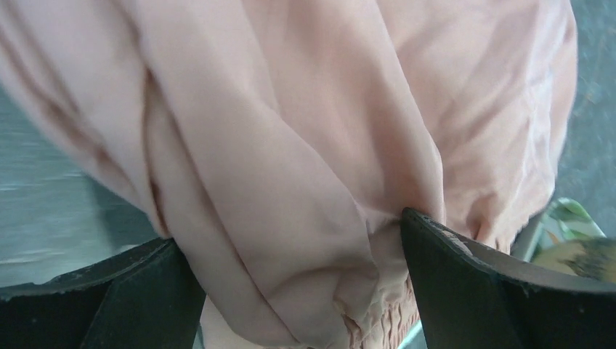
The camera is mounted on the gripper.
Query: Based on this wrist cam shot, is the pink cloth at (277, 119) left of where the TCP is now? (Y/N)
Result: Y.
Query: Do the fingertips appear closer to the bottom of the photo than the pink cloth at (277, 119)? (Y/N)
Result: Y.
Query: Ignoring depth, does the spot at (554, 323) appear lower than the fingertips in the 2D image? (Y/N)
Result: Y.
